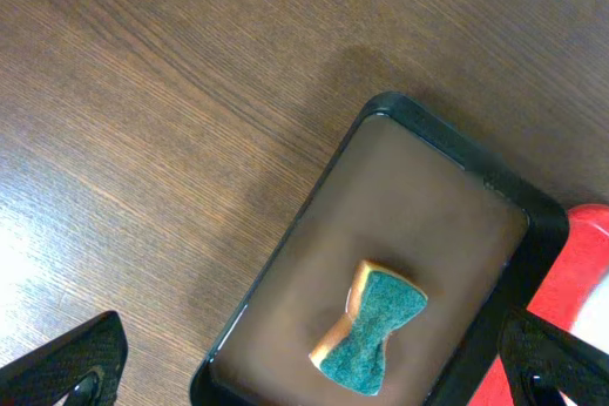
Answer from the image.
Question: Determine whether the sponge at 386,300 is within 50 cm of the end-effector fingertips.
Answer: Yes

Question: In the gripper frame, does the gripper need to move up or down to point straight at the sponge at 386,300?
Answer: Down

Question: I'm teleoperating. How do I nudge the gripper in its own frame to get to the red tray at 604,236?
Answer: 25.6 cm right / 10.9 cm down / 21.6 cm forward

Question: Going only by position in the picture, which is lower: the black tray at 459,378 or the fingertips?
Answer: The black tray at 459,378

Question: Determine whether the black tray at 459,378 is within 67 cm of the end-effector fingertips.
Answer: Yes

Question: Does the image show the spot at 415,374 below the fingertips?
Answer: Yes

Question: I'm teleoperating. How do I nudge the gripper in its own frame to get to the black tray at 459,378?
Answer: 11.7 cm right / 19.9 cm down / 14.2 cm forward

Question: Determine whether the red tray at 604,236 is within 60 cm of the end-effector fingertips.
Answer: Yes

